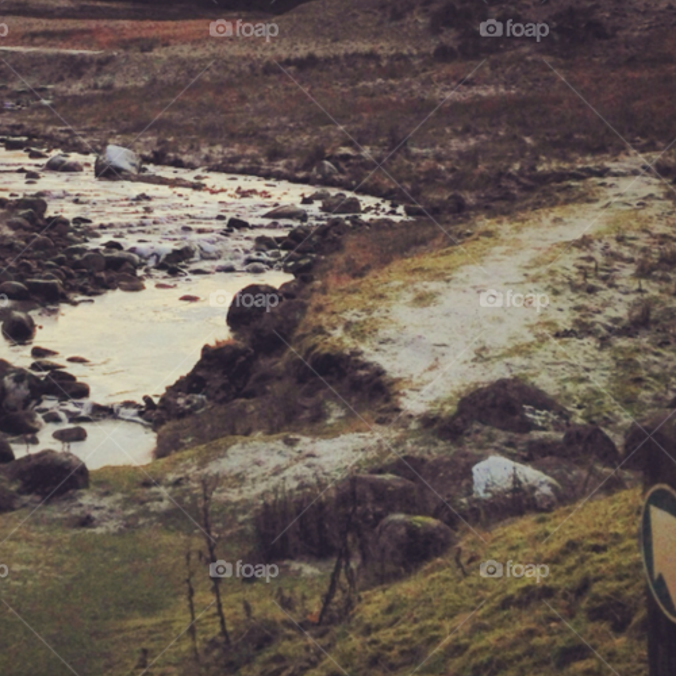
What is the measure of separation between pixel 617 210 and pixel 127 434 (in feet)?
32.5

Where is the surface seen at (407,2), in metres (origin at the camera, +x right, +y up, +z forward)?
(3.78, 18.31, 55.86)

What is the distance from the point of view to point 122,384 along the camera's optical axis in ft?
39.5

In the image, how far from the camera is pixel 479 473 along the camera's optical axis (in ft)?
24.1

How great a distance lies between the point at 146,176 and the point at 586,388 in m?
19.6

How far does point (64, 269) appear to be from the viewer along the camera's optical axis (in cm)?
1669

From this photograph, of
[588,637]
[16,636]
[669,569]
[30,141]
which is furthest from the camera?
[30,141]

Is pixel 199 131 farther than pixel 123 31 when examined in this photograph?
No

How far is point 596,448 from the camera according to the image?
8.03 m

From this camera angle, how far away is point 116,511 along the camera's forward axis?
24.9 ft

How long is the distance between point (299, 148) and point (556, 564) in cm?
2746

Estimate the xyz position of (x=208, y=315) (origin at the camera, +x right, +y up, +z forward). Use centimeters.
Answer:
(-190, 33, 1503)

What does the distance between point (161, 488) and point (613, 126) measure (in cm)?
2404

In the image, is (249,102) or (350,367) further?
(249,102)

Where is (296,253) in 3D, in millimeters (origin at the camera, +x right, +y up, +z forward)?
(-751, 1529, 18543)

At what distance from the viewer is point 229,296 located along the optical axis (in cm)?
1606

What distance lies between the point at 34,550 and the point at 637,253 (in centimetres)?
998

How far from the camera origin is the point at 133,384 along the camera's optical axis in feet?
39.5

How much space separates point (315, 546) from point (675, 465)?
4.31 m

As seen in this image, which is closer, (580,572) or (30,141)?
(580,572)

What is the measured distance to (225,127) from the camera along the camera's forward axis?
34753mm

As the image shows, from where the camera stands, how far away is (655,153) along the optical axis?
24.3m

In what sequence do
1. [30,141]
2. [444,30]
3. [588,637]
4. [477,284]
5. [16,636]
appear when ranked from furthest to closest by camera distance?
[444,30]
[30,141]
[477,284]
[16,636]
[588,637]
